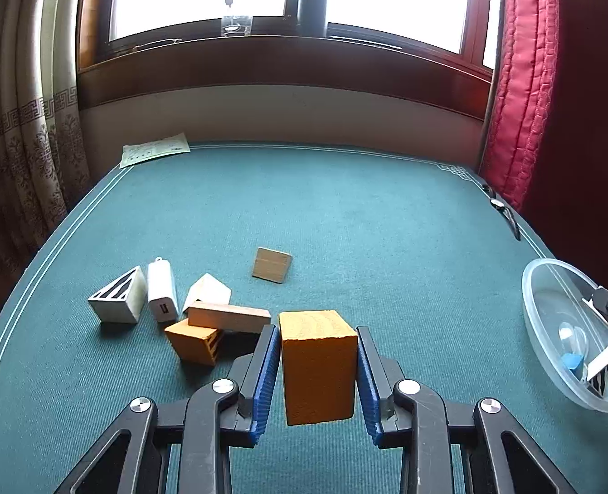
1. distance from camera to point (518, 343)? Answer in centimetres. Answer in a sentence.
Point (518, 343) lies at roughly 20.4 centimetres from the camera.
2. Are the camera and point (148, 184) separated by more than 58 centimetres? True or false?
False.
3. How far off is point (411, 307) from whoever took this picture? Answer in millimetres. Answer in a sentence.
The distance between the lens and point (411, 307) is 240 millimetres.
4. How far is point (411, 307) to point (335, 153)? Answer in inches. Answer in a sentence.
A straight line from point (411, 307) to point (335, 153) would be 14.8 inches long.
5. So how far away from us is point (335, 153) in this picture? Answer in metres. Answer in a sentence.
The z-distance from the camera to point (335, 153) is 0.525 metres.
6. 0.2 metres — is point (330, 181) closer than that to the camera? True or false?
False.
